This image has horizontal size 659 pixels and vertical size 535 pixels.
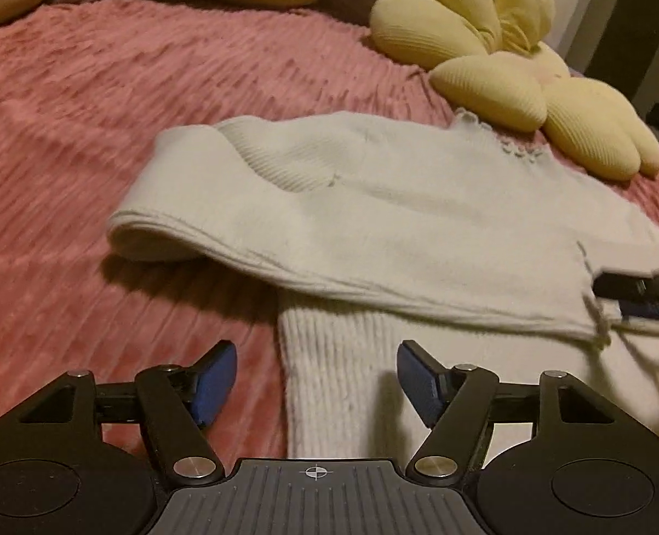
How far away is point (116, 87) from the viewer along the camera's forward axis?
1.041ft

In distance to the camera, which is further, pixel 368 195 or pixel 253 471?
pixel 368 195

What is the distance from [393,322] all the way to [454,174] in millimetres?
173

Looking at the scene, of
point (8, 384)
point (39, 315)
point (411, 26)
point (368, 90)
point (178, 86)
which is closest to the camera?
point (8, 384)

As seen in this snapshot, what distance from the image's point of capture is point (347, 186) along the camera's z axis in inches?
10.48

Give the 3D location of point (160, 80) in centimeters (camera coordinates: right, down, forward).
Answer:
(-16.1, -17.7, 33.9)

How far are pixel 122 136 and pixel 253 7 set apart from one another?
46.0 cm

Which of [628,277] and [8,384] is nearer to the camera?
[8,384]

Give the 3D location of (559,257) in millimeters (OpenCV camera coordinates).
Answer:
(166, -6, 264)

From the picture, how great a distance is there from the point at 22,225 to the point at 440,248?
0.250 meters

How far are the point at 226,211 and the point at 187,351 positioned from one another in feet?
0.233

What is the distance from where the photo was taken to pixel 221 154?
0.759 feet

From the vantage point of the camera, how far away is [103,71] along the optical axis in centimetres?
33.5

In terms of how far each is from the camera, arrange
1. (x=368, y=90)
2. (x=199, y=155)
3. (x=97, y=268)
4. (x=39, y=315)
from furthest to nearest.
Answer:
(x=368, y=90)
(x=199, y=155)
(x=97, y=268)
(x=39, y=315)

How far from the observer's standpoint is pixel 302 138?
0.950ft

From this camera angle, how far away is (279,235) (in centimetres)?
20.2

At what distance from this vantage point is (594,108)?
1.446 ft

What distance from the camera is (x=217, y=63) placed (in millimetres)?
384

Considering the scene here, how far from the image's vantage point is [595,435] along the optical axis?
0.209 ft

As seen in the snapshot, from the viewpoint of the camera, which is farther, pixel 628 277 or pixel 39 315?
pixel 628 277

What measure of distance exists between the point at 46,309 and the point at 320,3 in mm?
696

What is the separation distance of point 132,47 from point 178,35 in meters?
0.069

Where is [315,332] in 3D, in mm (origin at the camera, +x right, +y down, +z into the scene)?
(-6, 29, 181)
